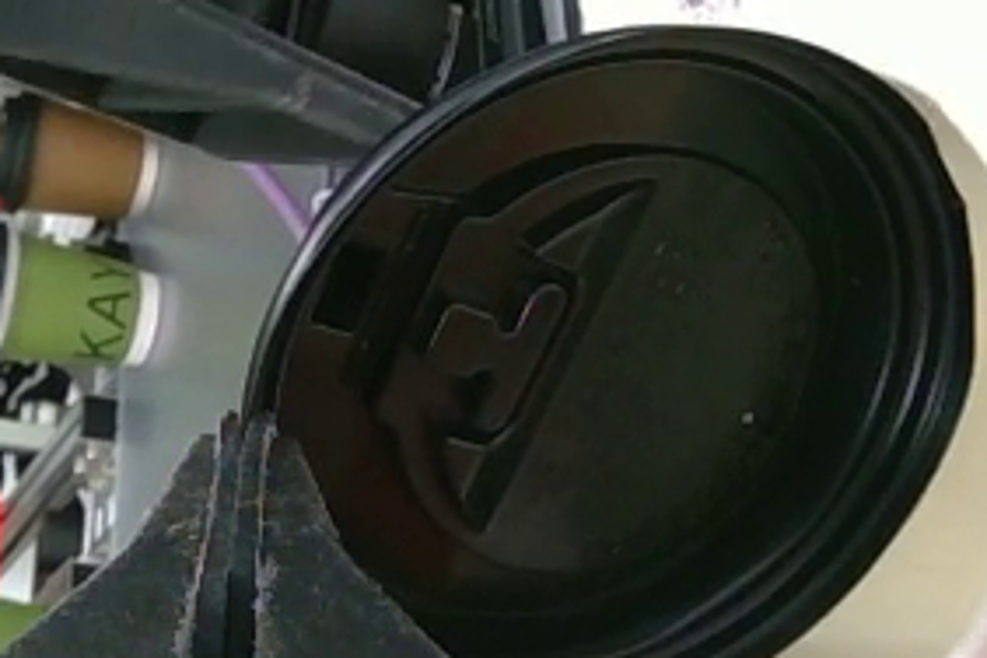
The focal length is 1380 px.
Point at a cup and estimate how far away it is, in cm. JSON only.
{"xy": [36, 302], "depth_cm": 84.7}
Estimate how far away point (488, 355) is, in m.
0.166
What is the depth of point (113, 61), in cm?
18.4
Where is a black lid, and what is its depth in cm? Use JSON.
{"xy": [614, 358], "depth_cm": 17.0}
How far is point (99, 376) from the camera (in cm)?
101.5
